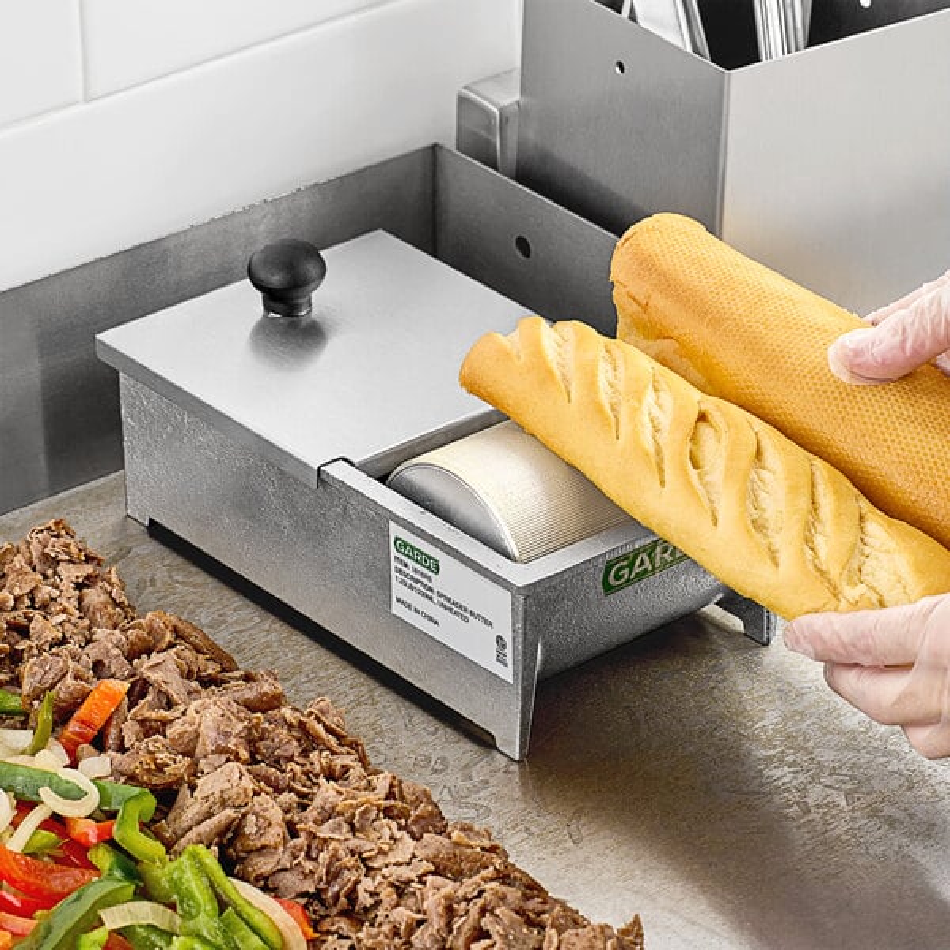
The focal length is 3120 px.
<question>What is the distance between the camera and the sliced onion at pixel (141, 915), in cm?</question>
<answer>114.6 centimetres</answer>
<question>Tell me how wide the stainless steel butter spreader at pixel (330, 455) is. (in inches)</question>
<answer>6.3 inches</answer>
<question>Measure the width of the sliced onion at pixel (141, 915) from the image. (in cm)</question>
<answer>0.8 centimetres</answer>
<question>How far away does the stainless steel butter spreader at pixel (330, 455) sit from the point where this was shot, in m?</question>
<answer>1.303 metres</answer>
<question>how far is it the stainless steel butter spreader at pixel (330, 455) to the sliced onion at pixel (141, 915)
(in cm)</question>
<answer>23.9 centimetres</answer>
